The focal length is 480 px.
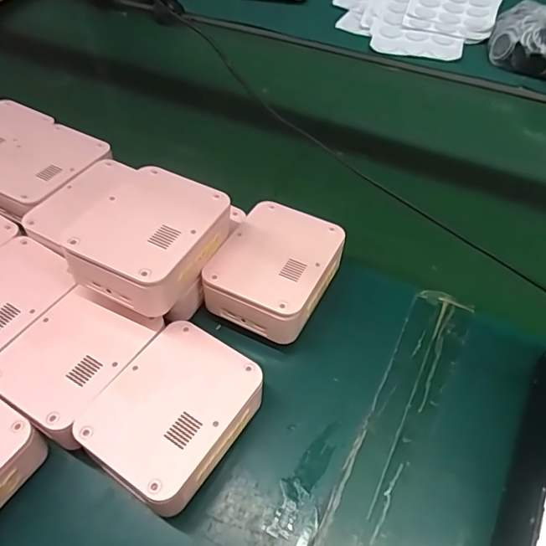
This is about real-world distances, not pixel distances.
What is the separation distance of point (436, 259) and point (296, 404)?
0.226 metres

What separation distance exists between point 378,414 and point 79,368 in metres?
0.254

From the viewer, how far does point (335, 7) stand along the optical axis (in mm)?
830

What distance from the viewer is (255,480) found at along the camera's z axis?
0.391 m

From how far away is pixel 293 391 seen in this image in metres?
0.432

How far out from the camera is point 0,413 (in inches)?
15.08

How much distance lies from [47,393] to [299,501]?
0.215 m

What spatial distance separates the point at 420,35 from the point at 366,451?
0.659 metres

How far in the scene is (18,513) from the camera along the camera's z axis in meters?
0.385

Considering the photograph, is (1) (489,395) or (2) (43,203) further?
(2) (43,203)

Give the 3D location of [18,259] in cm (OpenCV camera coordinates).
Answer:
(-24.8, -1.4, 47.1)

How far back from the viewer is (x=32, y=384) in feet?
1.258

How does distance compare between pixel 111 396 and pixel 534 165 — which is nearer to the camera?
pixel 111 396

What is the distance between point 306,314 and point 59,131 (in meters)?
0.375

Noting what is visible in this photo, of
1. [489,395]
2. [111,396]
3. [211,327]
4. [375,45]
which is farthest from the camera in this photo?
[375,45]

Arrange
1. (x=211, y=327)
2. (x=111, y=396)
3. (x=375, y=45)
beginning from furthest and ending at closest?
(x=375, y=45)
(x=211, y=327)
(x=111, y=396)

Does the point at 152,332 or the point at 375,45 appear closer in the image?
the point at 152,332

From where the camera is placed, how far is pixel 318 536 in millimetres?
366

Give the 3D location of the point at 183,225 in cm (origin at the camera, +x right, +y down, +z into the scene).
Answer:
(-7.6, -4.0, 40.8)

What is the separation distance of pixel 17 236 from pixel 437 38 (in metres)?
0.676

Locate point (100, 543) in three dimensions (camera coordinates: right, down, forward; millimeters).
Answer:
(-132, 207, 369)

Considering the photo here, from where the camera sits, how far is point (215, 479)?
15.73 inches

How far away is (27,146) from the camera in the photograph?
21.78 inches
